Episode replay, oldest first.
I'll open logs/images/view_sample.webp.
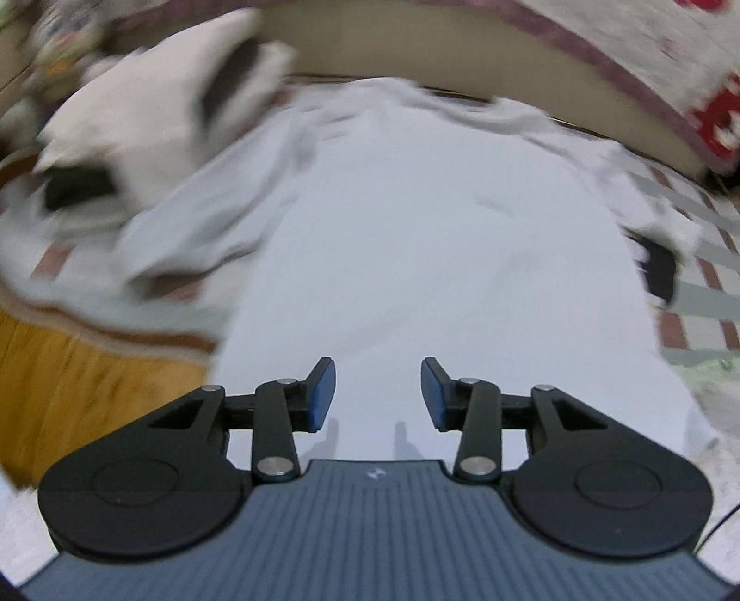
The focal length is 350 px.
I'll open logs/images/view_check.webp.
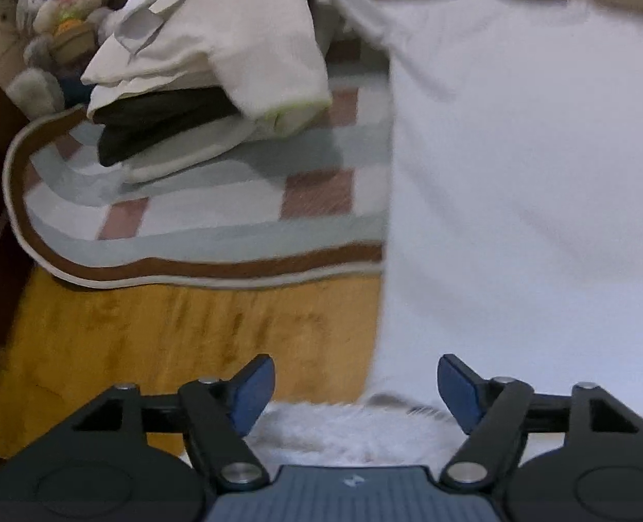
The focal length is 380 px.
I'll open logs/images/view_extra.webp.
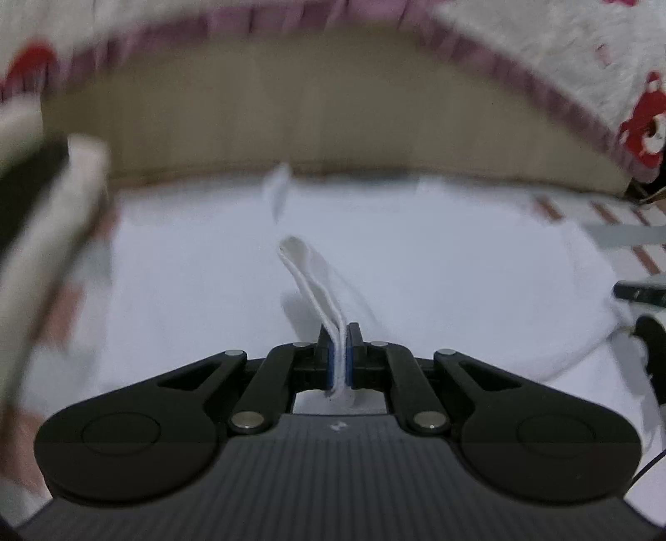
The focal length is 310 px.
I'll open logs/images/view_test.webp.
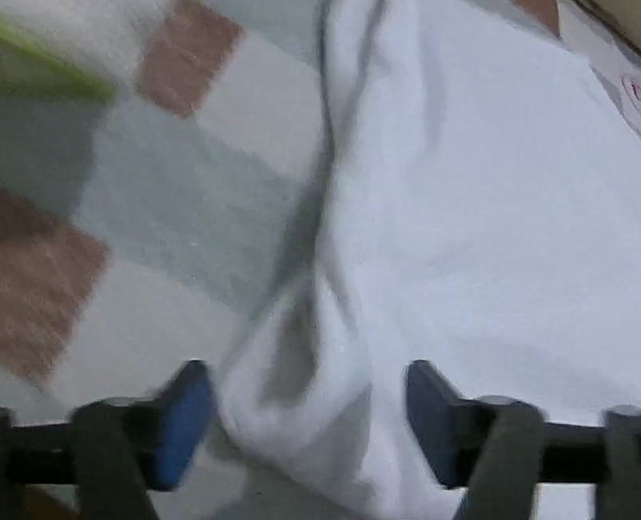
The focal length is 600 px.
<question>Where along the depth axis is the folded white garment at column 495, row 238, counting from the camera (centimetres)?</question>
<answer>28.7 cm.</answer>
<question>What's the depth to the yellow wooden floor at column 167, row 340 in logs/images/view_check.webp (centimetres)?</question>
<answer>It's roughly 33.2 cm from the lens.</answer>
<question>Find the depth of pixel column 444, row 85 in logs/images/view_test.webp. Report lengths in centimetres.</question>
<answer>Looks like 32.2 cm.</answer>
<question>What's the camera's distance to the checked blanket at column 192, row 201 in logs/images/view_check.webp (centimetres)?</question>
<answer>That's 40.2 cm.</answer>
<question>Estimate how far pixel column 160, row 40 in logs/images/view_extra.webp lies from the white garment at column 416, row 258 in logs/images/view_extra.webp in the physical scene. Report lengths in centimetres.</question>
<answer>Best guess: 38.3 cm.</answer>
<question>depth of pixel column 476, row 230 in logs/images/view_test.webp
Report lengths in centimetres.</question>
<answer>Roughly 28.2 cm.</answer>
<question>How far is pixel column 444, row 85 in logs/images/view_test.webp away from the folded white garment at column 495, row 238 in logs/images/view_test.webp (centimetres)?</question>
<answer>approx 9.6 cm</answer>
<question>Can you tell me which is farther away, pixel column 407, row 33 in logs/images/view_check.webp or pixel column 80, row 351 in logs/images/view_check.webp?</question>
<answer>That's pixel column 407, row 33 in logs/images/view_check.webp.</answer>
